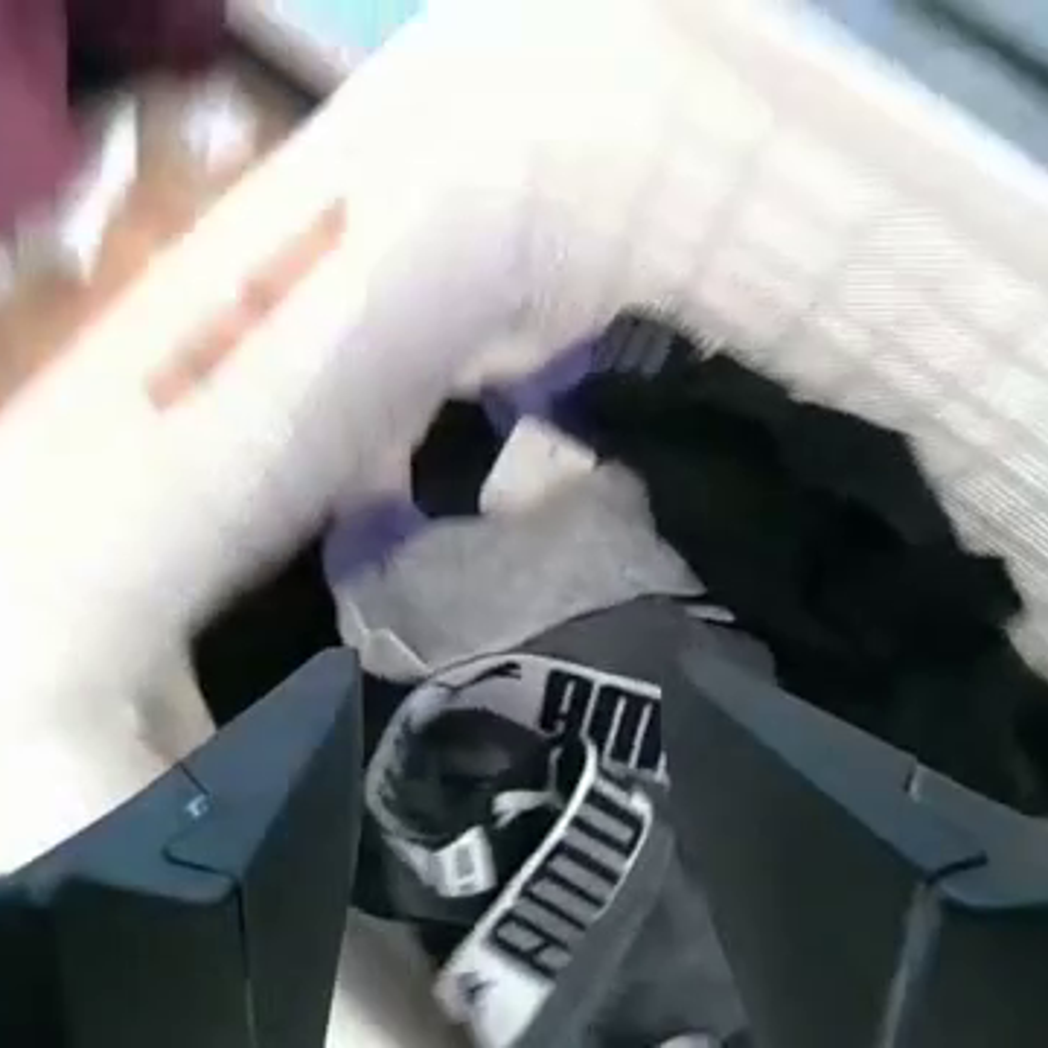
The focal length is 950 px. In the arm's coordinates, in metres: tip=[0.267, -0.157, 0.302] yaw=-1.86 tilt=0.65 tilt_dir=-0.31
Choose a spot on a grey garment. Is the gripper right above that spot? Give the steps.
Grey garment: pixel (490, 577)
Where the gripper would land: (469, 757)
Gap right in the image ≈ 0.010 m
Gap up in the image ≈ 0.068 m
Image right, in the arm's axes = (cos(yaw), sin(yaw)) = (cos(-1.86), sin(-1.86)) = (-0.285, -0.958)
Image up, in the arm's axes = (-sin(yaw), cos(yaw)) = (0.958, -0.285)
Move = gap right × image right + gap up × image up = 0.010 × (-0.285, -0.958) + 0.068 × (0.958, -0.285) = (0.062, -0.029) m
New position = tip + move = (0.267, -0.157) + (0.062, -0.029) = (0.329, -0.186) m
Distance to move = √(0.062² + (-0.029)²) = 0.068 m
Lined up (within 0.02 m)? 0.068 ≥ 0.02, so no
